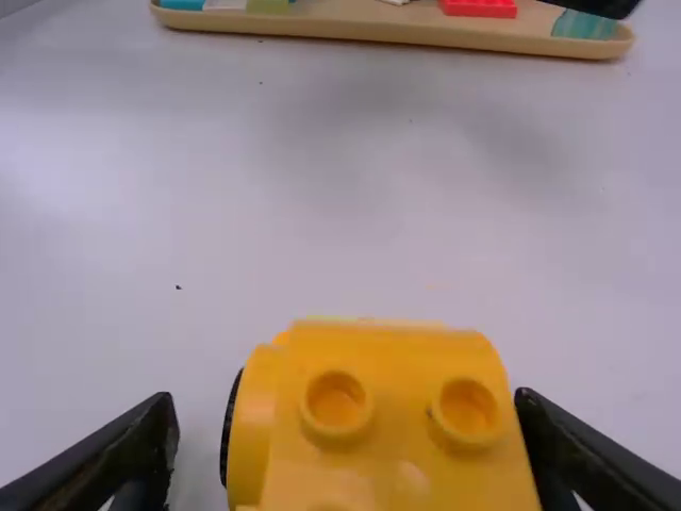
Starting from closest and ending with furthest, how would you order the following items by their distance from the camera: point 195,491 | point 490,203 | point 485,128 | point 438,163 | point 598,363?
1. point 195,491
2. point 598,363
3. point 490,203
4. point 438,163
5. point 485,128

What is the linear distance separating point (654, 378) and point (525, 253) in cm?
5.7

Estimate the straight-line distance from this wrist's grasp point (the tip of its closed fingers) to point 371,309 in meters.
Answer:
0.047

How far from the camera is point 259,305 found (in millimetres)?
136

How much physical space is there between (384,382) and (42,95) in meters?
0.267

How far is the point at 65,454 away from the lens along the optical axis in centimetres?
6.6

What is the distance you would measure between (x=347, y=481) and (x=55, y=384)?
0.095m

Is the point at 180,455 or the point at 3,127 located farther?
the point at 3,127

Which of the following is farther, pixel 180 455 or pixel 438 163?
pixel 438 163

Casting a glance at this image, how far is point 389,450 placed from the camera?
0.217 ft

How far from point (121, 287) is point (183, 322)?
28 mm

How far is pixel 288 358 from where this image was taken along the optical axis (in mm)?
78

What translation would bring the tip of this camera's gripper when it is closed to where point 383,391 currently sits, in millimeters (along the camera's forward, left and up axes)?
(-22, -7, 12)

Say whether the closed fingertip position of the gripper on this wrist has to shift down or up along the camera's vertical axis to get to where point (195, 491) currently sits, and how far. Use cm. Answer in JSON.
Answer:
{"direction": "down", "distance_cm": 1.9}

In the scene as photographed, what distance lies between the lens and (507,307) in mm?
141

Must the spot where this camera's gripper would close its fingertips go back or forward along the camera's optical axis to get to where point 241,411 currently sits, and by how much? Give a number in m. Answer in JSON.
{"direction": "back", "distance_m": 0.017}

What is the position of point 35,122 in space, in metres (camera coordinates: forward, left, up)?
(0.213, 0.158, 0.071)

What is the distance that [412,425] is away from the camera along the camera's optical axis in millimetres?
69

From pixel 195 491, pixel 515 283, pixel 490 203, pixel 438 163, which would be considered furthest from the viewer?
pixel 438 163

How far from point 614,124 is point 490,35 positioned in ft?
0.385

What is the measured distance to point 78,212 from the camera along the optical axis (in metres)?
0.166

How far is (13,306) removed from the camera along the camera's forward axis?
132mm

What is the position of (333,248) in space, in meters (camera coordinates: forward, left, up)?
(0.157, 0.003, 0.004)

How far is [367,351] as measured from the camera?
79 mm

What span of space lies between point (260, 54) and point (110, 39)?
113mm

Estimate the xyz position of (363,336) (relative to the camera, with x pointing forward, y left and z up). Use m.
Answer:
(0.083, -0.004, -0.015)

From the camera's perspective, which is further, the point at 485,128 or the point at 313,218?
the point at 485,128
